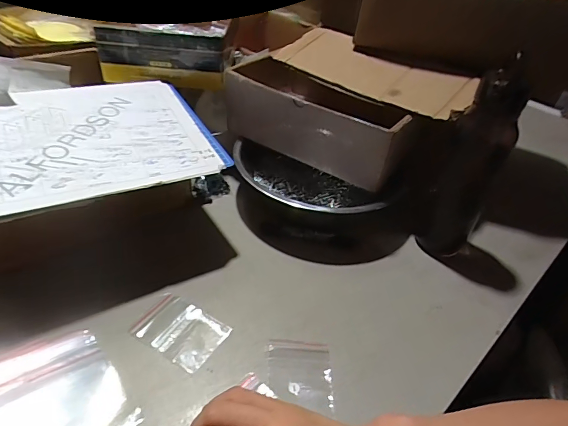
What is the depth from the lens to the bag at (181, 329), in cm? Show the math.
Edge pixels: (149, 309), (212, 353)
Actual size across the view ≈ 7.8 cm
Size in pixels = √((212 - 149)² + (353 - 309)²) = 77 px
Focal length ≈ 390 px
Distance from the camera = focal length × actual size / size in pixels = 390 × 7.8 / 77 = 39.5 cm
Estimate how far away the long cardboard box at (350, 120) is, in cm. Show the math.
Edge pixels: (223, 80), (478, 83)
Actual size across the view ≈ 36.2 cm
Size in pixels = √((478 - 223)² + (83 - 80)²) = 255 px
Distance from the camera = focal length × actual size / size in pixels = 390 × 36.2 / 255 = 55.4 cm
